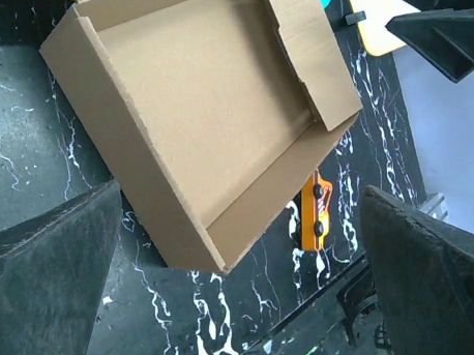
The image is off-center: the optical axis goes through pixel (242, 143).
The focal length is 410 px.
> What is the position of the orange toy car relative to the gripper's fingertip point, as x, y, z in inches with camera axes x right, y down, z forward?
(3.2, 1.2, 11.0)
